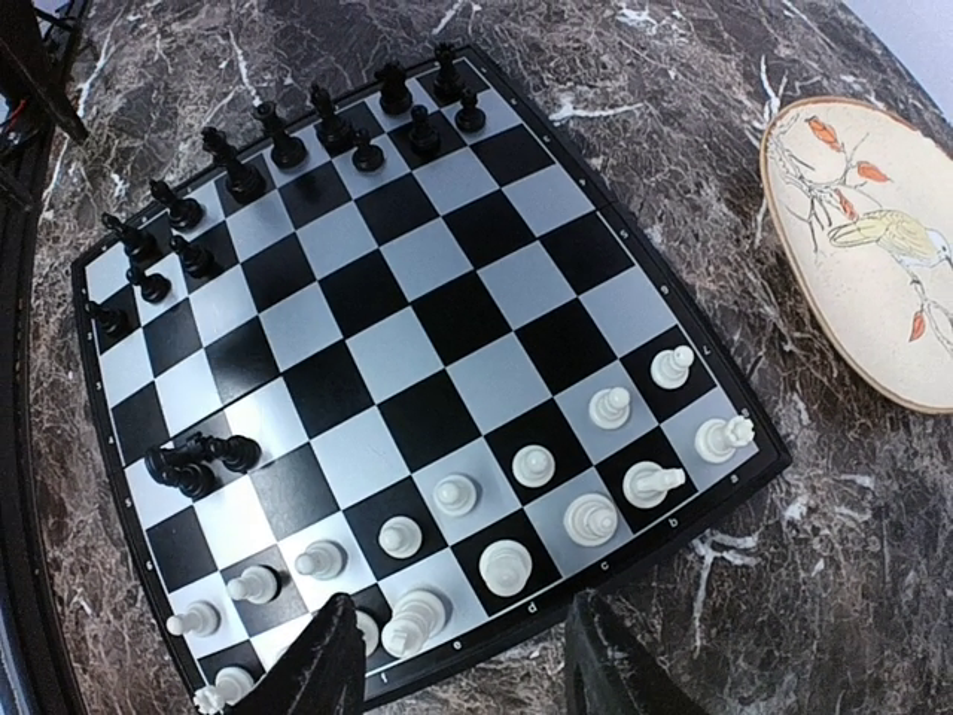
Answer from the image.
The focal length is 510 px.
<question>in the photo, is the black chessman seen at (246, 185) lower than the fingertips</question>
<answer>no</answer>
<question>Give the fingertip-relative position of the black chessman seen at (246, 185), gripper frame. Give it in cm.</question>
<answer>11.2 to the left / 6.6 up / 18.9 forward</answer>
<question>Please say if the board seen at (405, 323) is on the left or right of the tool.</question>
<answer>left</answer>
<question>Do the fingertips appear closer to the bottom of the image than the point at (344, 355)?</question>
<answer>yes</answer>
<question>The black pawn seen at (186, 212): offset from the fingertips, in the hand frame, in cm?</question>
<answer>14.5 to the left / 5.6 up / 18.0 forward</answer>
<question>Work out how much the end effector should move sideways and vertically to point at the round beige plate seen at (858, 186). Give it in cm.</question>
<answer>23.1 to the right / 8.1 up</answer>
